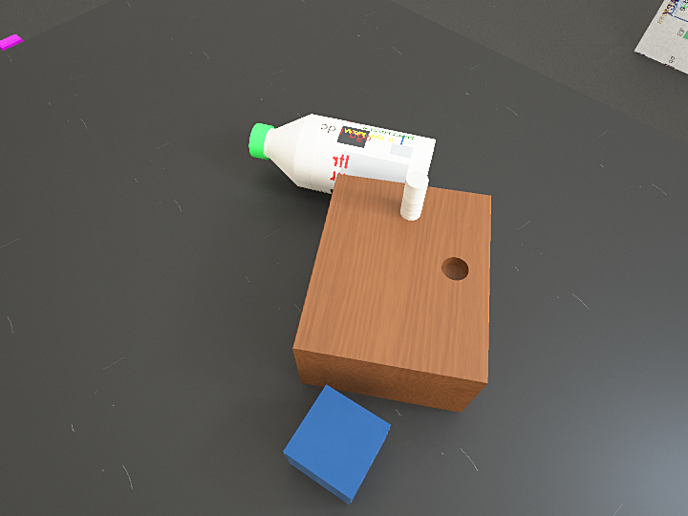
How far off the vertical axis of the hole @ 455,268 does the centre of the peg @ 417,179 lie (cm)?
5 cm.
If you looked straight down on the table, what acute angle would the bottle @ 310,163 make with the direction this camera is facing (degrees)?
74 degrees.
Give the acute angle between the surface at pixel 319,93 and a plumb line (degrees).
90 degrees.
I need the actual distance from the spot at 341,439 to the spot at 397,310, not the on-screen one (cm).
8 cm.
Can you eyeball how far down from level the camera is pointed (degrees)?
58 degrees.
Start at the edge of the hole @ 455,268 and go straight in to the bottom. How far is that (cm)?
1 cm.
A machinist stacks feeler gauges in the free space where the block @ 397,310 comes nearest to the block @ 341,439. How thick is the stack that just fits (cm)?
1 cm.
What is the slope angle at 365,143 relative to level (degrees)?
14 degrees.
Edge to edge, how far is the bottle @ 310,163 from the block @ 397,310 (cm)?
1 cm.
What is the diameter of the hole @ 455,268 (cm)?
2 cm.
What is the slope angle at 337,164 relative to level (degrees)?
53 degrees.
